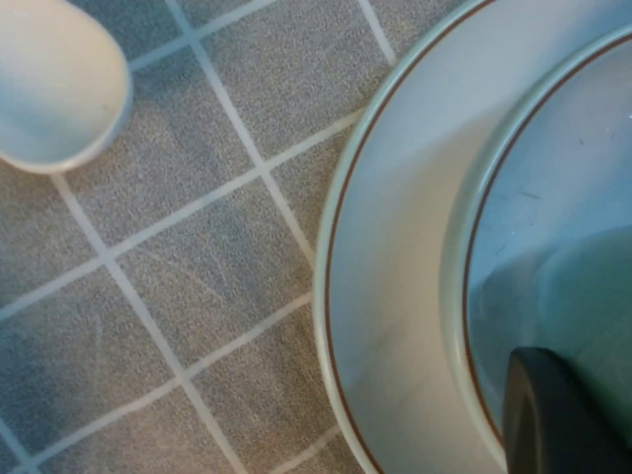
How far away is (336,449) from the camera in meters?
0.177

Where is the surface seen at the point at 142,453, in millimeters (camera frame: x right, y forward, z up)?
(-48, 166, -60)

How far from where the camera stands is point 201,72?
15.7 cm

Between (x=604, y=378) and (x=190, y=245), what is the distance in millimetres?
105

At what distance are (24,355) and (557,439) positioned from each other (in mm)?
131

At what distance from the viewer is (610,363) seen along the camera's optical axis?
10.6 centimetres

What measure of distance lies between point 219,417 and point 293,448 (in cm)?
2.4

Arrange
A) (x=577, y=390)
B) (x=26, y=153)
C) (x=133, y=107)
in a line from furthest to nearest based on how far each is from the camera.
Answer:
(x=133, y=107) > (x=26, y=153) > (x=577, y=390)

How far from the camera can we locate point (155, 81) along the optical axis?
155 millimetres

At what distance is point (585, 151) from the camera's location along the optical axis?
0.529 ft

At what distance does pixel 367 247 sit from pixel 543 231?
47 mm

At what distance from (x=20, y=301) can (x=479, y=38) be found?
13.8cm

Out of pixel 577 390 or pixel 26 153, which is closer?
pixel 577 390

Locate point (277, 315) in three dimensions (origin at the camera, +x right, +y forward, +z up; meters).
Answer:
(-0.011, 0.169, -0.022)

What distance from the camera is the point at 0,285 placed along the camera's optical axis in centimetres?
15.3

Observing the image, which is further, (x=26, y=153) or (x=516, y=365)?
(x=26, y=153)

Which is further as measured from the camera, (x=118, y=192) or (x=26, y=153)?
(x=118, y=192)

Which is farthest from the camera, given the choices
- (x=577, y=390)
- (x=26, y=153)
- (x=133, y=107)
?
(x=133, y=107)

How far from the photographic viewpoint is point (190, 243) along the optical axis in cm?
16.1

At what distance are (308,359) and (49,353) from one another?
69mm

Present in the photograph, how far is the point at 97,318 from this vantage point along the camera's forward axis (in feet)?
0.521

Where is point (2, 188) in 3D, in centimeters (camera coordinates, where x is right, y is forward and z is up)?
(-7.8, 15.1, 1.2)

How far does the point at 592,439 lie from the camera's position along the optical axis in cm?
8.7
